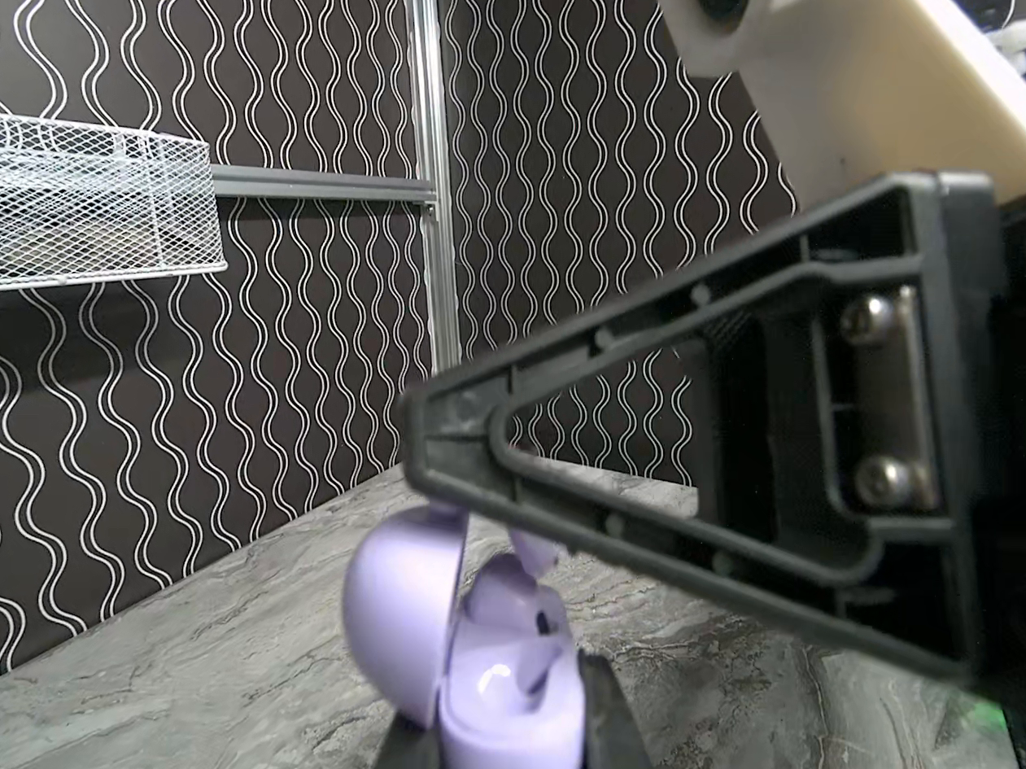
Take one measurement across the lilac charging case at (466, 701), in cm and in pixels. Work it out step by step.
Real size ≈ 2.2 cm
Edges: (405, 714), (580, 679)
Size in pixels = √((580 − 405)² + (714 − 679)²) = 178 px
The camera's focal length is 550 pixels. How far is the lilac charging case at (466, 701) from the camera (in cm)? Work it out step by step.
Depth = focal length × real size ÷ size in pixels = 550 × 2.2 ÷ 178 = 6.8 cm
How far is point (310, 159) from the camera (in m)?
0.735
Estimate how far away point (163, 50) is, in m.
0.575
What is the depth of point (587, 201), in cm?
78.7
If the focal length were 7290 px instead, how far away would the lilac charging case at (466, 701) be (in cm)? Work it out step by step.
Depth = focal length × real size ÷ size in pixels = 7290 × 2.2 ÷ 178 = 90.1 cm
